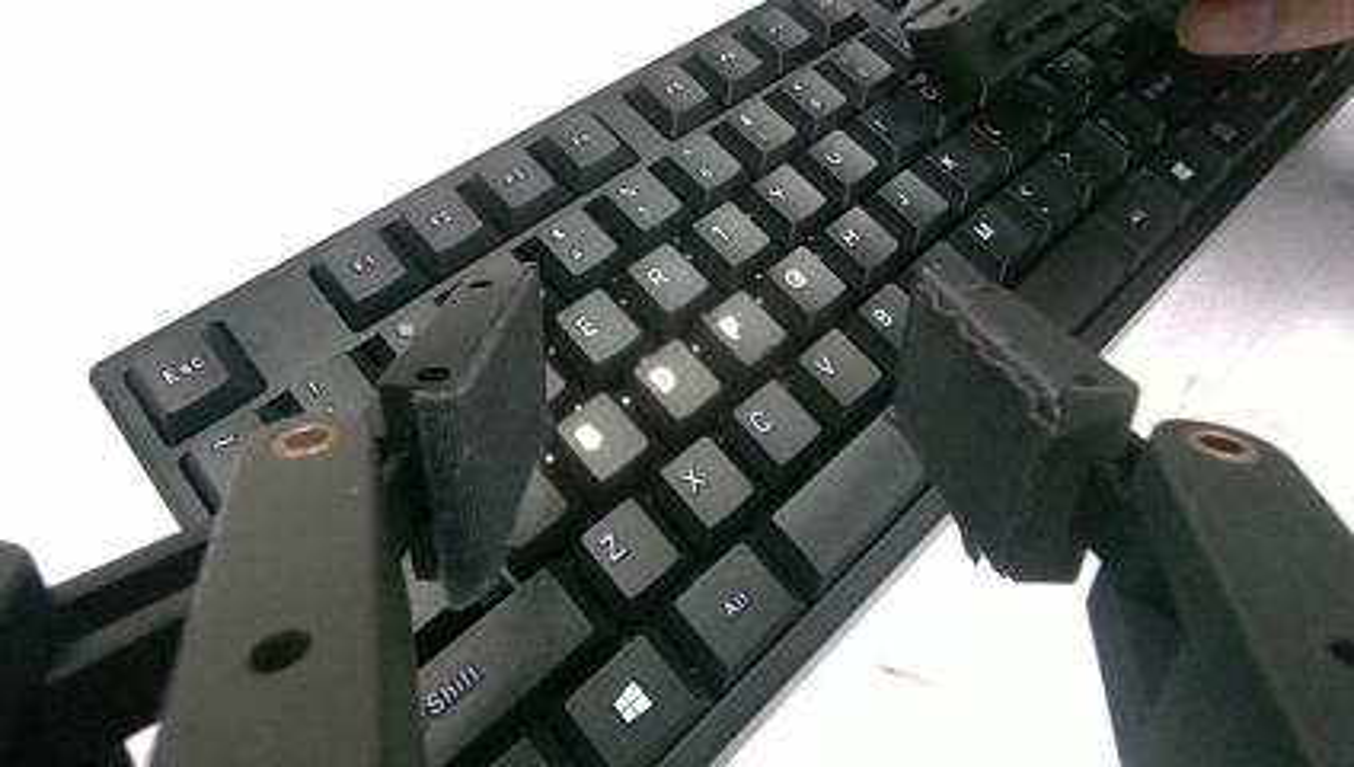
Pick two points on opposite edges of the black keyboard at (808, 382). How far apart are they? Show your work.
Physical span ≈ 12.9 cm
Edge pixels: (639, 70), (905, 559)
Span in the image = sqrt((905 - 639)^2 + (559 - 70)^2) = 557 px
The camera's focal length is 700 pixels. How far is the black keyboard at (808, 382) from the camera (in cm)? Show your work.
Depth = focal length * physical span / span in the image = 700 * 12.9 / 557 = 16.2 cm
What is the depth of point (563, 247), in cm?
14.7
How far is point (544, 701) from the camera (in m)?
0.115
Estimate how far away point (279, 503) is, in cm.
6.5
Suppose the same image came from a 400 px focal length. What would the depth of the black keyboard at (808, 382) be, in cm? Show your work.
Depth = focal length * physical span / span in the image = 400 * 12.9 / 557 = 9.3 cm
